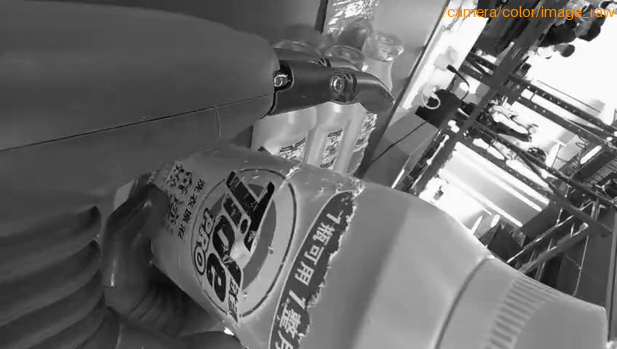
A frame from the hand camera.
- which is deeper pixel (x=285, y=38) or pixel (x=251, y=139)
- Pixel (x=251, y=139)
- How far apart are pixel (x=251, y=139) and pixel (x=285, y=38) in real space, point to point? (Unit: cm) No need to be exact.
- 13cm
